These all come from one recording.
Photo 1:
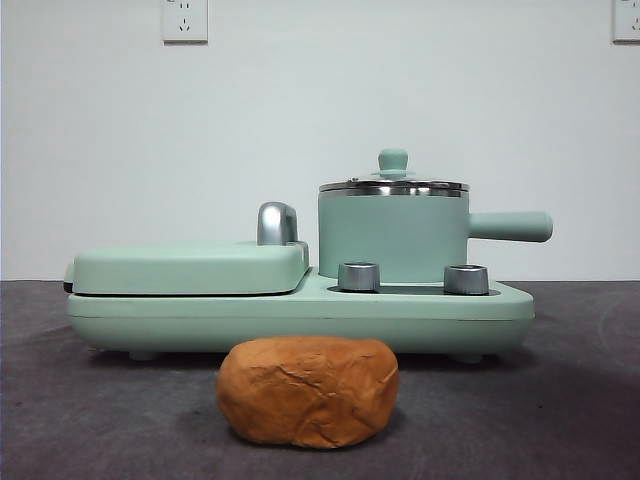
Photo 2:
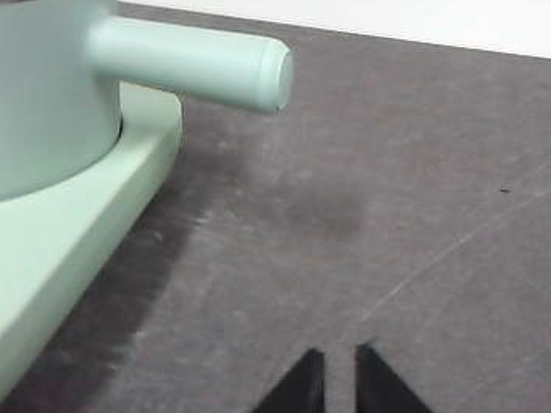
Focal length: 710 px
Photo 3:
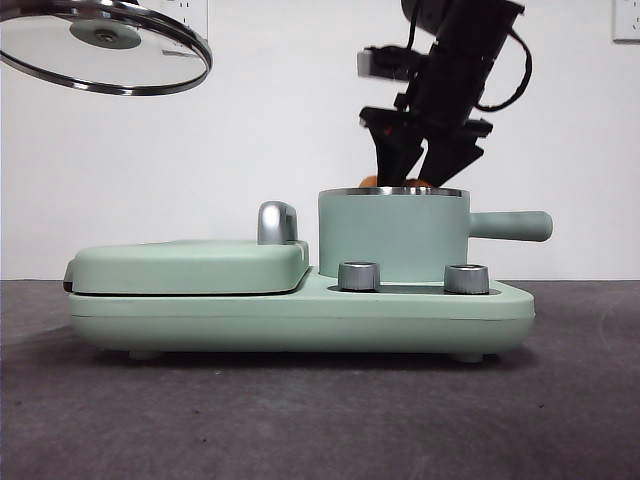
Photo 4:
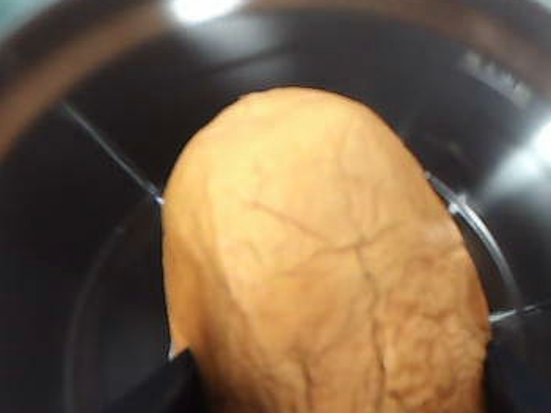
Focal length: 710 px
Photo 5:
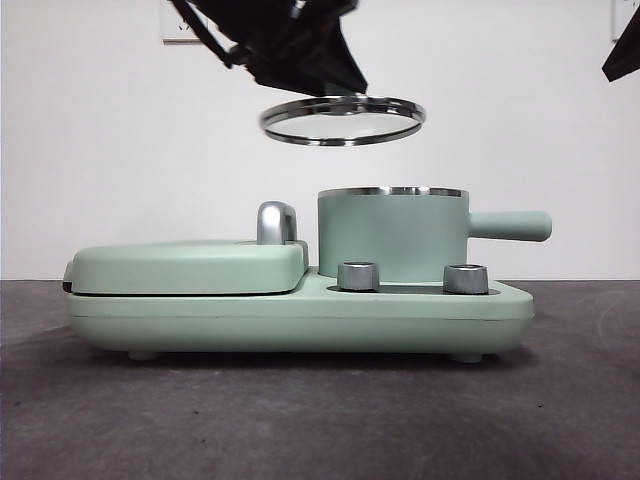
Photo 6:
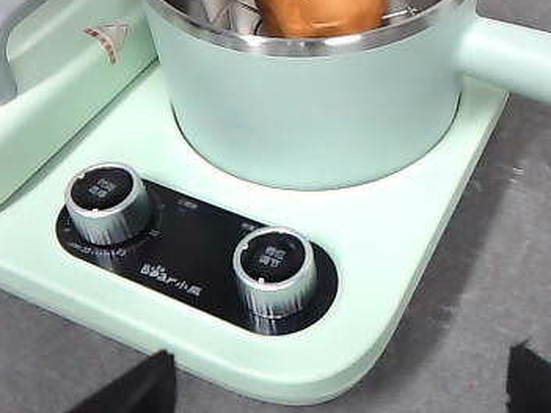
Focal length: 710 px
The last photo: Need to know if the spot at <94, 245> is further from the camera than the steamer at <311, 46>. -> Yep.
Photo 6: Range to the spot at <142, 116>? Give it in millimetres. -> 380 mm.
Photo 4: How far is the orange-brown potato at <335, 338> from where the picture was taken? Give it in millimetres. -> 97 mm.
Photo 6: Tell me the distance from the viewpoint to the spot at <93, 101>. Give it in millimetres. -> 374 mm.
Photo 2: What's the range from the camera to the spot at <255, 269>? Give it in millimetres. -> 367 mm.
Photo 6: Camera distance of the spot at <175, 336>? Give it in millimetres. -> 292 mm.
